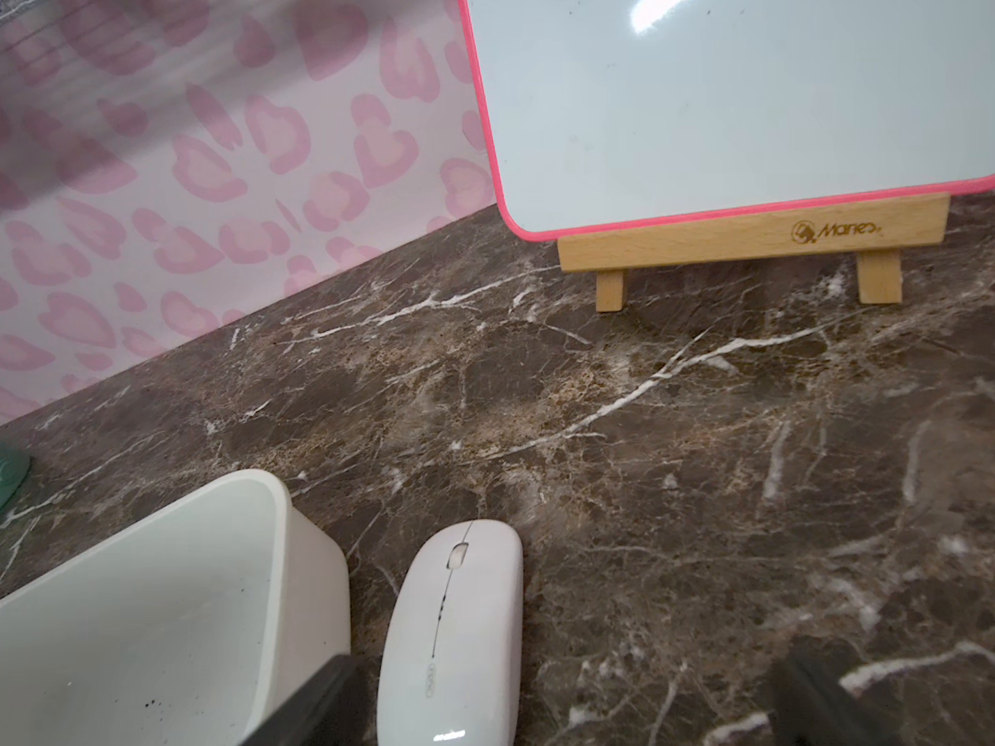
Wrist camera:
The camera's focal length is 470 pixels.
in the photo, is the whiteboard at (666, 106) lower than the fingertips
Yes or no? No.
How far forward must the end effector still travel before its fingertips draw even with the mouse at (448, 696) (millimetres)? About 53 millimetres along the axis.
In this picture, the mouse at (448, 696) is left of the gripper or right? Left, I think.
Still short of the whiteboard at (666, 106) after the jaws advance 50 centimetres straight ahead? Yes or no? no
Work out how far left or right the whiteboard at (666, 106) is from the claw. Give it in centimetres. 5.3 centimetres to the right, roughly.
